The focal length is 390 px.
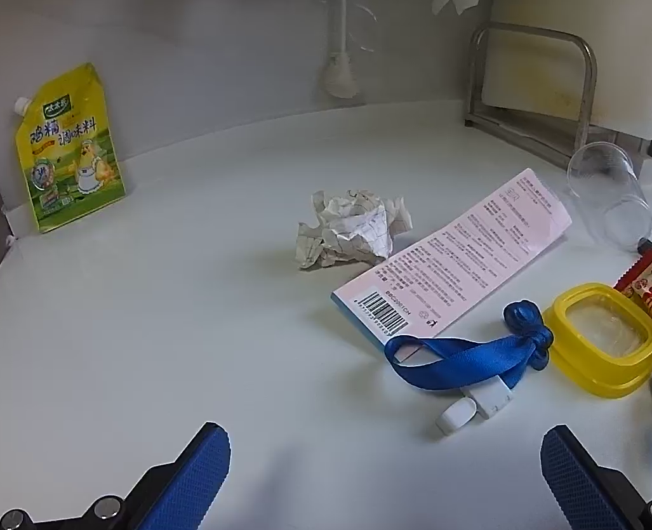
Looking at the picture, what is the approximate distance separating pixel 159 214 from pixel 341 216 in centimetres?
23.5

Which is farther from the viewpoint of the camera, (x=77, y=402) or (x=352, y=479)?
(x=77, y=402)

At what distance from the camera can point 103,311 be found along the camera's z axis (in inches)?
9.63

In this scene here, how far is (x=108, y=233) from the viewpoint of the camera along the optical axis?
34.9cm

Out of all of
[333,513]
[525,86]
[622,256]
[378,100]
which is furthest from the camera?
[378,100]

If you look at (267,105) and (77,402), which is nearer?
(77,402)

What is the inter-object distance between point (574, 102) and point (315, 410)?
1.375 ft

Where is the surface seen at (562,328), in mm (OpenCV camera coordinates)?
(119, 30, 169)

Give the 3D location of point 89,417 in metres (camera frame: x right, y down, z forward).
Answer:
(-0.131, 0.075, 0.171)

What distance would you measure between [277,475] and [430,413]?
72mm

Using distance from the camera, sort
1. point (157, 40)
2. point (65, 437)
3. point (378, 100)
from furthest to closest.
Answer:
point (378, 100), point (157, 40), point (65, 437)

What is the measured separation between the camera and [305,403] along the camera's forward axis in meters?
0.170

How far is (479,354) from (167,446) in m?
0.146

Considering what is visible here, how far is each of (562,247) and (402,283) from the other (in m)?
0.144

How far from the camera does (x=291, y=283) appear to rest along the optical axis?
24.7 centimetres

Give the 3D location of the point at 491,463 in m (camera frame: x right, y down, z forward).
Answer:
(0.066, 0.080, 0.133)

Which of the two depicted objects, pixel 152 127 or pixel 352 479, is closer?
pixel 352 479

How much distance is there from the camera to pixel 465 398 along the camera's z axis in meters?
0.151

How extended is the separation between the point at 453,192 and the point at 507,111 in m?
0.255

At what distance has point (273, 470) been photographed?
143 millimetres

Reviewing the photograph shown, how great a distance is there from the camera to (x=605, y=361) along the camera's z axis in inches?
5.75

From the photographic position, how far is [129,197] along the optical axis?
423mm

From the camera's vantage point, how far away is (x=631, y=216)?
230 millimetres
